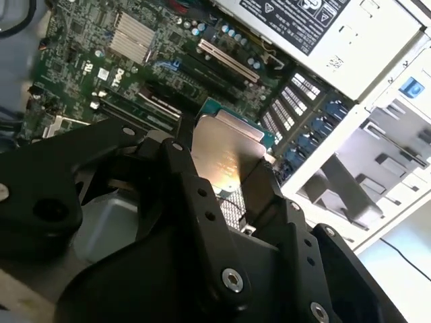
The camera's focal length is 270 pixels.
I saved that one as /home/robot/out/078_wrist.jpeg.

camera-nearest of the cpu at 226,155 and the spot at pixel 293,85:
the cpu at 226,155
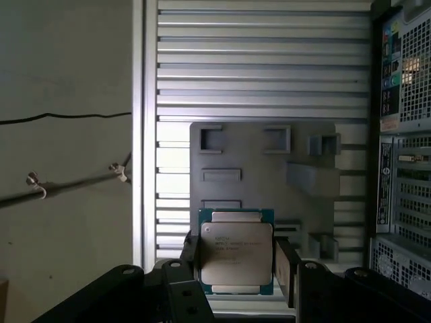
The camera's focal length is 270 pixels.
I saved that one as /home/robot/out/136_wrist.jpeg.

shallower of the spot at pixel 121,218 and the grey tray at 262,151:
the grey tray at 262,151
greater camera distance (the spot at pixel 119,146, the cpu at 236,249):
the spot at pixel 119,146
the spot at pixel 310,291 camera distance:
94 millimetres
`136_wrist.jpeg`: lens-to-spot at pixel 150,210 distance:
411 millimetres
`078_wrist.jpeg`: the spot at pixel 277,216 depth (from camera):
113 millimetres
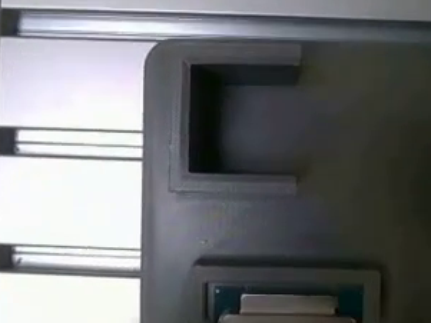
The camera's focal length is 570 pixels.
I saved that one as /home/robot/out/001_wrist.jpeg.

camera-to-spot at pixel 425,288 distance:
177 millimetres
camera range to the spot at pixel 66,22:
194 millimetres
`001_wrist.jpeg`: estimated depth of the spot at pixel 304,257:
180 millimetres
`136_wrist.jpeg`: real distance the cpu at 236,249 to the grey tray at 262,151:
256 millimetres
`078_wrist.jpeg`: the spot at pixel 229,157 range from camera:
151 millimetres
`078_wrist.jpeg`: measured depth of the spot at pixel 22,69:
356 millimetres
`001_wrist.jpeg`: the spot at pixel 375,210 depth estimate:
179 millimetres
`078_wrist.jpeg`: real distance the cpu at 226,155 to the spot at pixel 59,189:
95 millimetres
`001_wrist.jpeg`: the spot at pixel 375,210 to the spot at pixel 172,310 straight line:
73 millimetres
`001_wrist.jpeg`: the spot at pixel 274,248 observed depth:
181 millimetres
